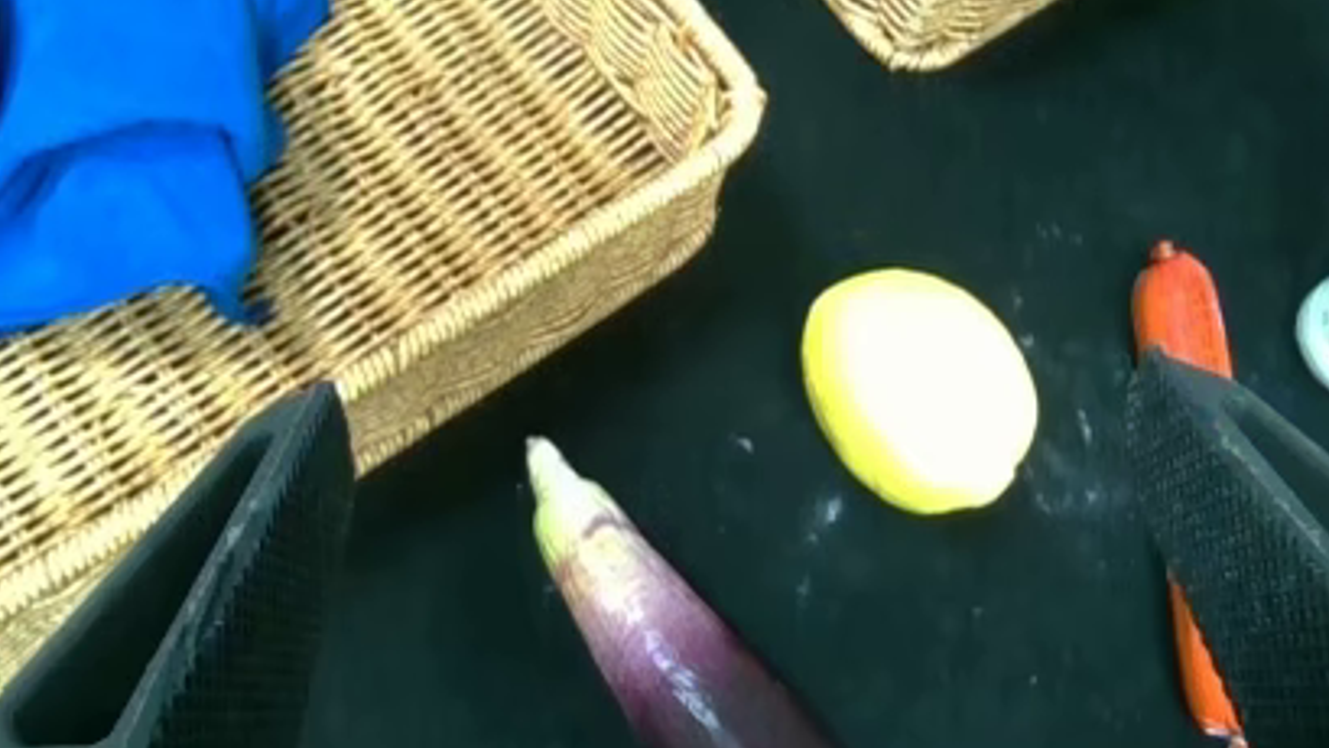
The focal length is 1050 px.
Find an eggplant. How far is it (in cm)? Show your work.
Pixel: (719, 720)
Opposite edges: (647, 741), (754, 657)
Size in pixels = √((754 − 647)² + (741 − 657)²) = 136 px
Real size ≈ 3.8 cm
Depth = focal length × real size / size in pixels = 1050 × 3.8 / 136 = 29.3 cm
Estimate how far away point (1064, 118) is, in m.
0.416
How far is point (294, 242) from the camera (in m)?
0.343
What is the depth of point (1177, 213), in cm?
41.0
